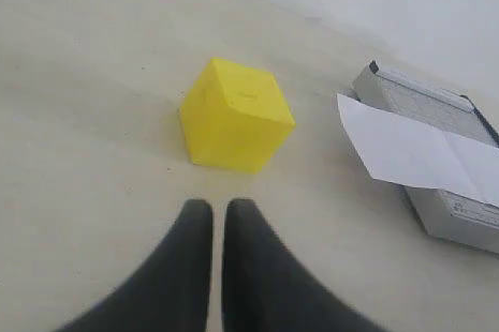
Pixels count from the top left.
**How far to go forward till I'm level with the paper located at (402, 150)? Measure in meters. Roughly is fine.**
0.35 m

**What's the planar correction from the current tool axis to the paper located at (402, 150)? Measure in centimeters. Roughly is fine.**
right 18 cm, then down 14 cm

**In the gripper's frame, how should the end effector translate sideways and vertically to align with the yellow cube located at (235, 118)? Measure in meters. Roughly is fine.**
right 0.01 m, then down 0.06 m

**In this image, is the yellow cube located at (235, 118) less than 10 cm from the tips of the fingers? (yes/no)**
no

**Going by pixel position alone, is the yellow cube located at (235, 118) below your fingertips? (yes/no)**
no

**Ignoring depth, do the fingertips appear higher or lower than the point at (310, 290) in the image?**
higher

